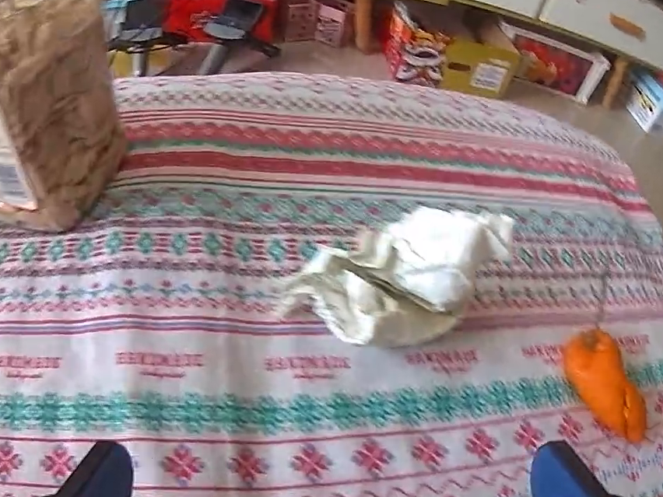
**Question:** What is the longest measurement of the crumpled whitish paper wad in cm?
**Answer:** 9.1 cm

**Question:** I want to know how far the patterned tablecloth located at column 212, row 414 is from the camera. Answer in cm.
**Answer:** 20.3 cm

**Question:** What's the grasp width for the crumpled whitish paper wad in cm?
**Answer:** 5.7 cm

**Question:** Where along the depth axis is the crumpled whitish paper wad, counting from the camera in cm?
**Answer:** 21.0 cm

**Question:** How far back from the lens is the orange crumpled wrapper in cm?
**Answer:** 22.8 cm

